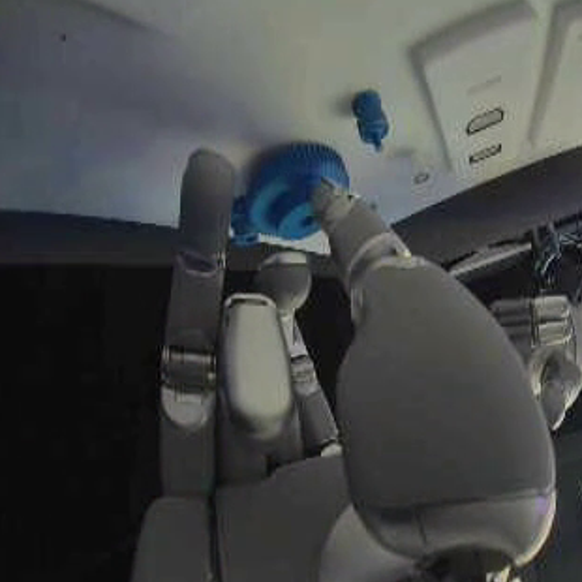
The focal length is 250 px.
[request] Which one is less deep in the scene, the gear near (286, 194) or the point at (336, 102)?
[reply] The point at (336, 102).
[request] What's the distance to the small blue peg near (368, 117) from the camera position, in mm? A rough figure will do.
[reply] 94 millimeters.
[request] How far are the gear near (286, 194) and the point at (314, 166) from each other, in mm? A rough figure will do.
[reply] 19 millimeters.
[request] What is the distance between the camera and the point at (370, 166), in mm? A rough figure will do.
[reply] 149 millimeters.
[request] What's the camera's distance to the point at (211, 72), in mm? A rough figure will do.
[reply] 76 millimeters.
[request] camera to the point at (500, 179) longer than camera to the point at (402, 70)?
[reply] Yes.
